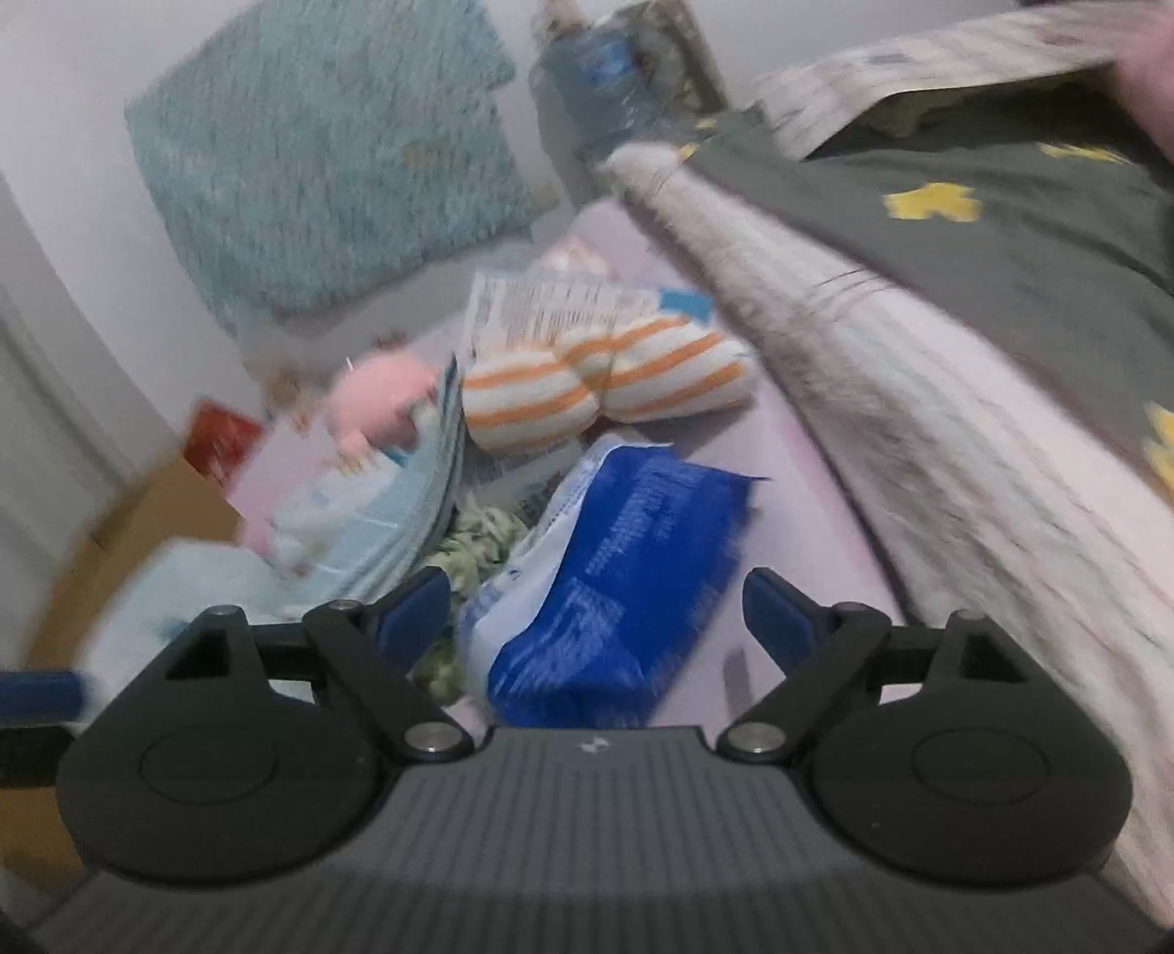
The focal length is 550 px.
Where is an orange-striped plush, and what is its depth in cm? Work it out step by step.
Pixel: (666, 365)
Opposite edges: (464, 409), (747, 347)
Span in pixels = √((747 − 464)² + (409 − 347)²) = 290 px
Physical span ≈ 12.4 cm
Distance from the camera = focal length × physical span ÷ span in pixels = 550 × 12.4 ÷ 290 = 23.5 cm
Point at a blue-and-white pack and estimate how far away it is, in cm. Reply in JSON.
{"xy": [580, 634], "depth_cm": 15.6}
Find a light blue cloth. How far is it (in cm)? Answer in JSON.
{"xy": [328, 147], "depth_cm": 144.5}
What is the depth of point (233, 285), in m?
1.61
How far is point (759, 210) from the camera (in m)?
0.30
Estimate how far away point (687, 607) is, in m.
0.15
